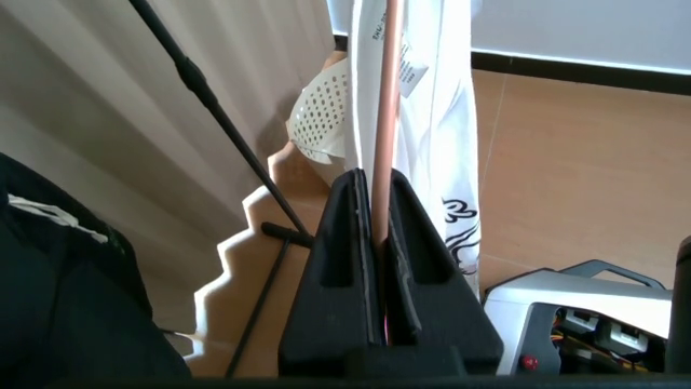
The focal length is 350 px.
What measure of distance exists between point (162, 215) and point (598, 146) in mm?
1463

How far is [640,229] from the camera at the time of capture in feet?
3.477

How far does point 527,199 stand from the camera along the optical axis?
118.3cm

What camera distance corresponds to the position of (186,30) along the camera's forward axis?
0.891 m

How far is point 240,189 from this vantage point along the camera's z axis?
1328 mm

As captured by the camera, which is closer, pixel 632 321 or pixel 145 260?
pixel 632 321

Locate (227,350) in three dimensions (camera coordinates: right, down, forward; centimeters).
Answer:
(-37.7, 51.4, 115.1)

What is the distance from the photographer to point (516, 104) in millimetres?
1369

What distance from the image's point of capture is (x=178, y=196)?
105.9 cm

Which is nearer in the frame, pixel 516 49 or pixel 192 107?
pixel 192 107

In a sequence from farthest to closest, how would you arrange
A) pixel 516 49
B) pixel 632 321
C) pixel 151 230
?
1. pixel 516 49
2. pixel 151 230
3. pixel 632 321

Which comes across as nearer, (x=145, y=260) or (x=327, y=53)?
(x=145, y=260)

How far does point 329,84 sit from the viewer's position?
4.039 feet

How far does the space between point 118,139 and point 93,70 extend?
166 millimetres

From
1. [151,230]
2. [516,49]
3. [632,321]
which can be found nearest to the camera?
[632,321]

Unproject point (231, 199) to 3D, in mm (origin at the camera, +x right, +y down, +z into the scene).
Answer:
(-405, 15, 1292)

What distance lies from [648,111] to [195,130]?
1555 mm

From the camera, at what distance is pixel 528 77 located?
141.6 cm

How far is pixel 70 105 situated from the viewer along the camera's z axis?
734 mm

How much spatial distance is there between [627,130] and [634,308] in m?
0.769

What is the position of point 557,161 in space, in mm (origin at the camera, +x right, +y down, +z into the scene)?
(765, -119, 1224)

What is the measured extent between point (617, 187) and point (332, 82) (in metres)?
1.017

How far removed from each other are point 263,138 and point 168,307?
671 millimetres
